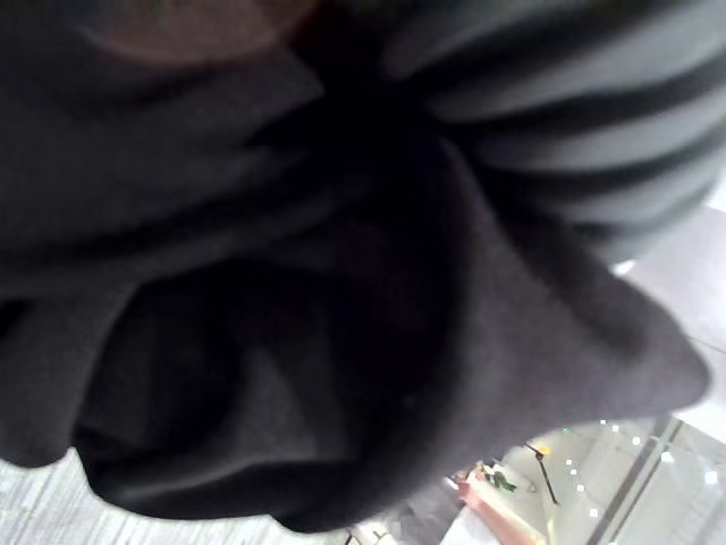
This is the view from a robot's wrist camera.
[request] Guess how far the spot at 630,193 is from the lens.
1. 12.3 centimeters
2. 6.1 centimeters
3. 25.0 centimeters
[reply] 2
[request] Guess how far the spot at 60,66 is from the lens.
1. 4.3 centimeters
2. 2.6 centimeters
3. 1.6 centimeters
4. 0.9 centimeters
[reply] 1
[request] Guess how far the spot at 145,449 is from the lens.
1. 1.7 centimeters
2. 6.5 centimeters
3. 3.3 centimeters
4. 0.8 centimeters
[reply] 2
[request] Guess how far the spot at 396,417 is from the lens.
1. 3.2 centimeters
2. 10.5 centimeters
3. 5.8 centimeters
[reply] 3
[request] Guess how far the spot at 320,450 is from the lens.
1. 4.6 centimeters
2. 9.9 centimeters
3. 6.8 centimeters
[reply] 3
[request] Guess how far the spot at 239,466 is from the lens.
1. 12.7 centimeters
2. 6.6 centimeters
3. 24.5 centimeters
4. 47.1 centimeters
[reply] 2
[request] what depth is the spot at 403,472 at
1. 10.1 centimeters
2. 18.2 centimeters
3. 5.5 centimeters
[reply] 3
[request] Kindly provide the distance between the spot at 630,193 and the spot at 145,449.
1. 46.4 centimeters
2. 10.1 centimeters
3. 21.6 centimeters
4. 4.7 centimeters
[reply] 2
